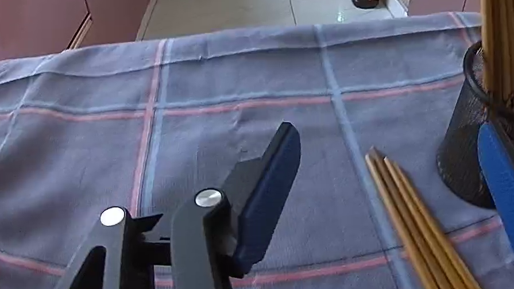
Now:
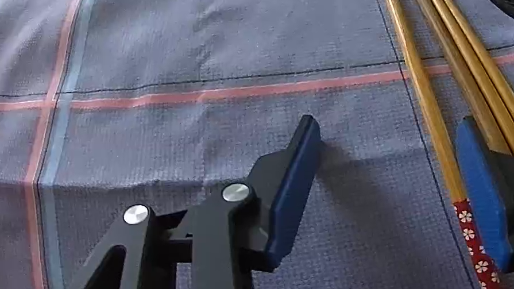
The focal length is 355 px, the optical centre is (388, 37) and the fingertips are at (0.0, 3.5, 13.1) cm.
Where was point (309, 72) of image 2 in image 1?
[324, 262]
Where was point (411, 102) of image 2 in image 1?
[393, 277]
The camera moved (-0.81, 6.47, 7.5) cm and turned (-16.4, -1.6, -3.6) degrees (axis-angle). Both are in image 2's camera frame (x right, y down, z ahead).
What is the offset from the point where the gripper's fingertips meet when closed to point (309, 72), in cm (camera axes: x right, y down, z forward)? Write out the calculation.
Match in image 1: (324, 262)
Lens distortion: too large to triangulate
Estimated depth ≈ 14.2 cm
Right of the camera = (x - centre x) · depth / focal length = (309 - 388) · 14.2 / 355 = -3.2 cm
Down from the camera = (y - centre y) · depth / focal length = (72 - 37) · 14.2 / 355 = 1.4 cm
Offset = (right, down, depth) - fingertips = (-3.2, 1.4, 14.2) - (0.0, 3.5, 13.1) = (-3.2, -2.1, 1.1) cm
Between the fingers? no
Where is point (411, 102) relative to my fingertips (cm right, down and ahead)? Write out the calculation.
Match in image 1: (393, 277)
Lens distortion: too large to triangulate
Estimated depth ≈ 14.2 cm
Right of the camera = (x - centre x) · depth / focal length = (411 - 388) · 14.2 / 355 = 0.9 cm
Down from the camera = (y - centre y) · depth / focal length = (102 - 37) · 14.2 / 355 = 2.6 cm
Offset = (right, down, depth) - fingertips = (0.9, 2.6, 14.2) - (0.0, 3.5, 13.1) = (0.9, -0.9, 1.1) cm
Between the fingers? maybe
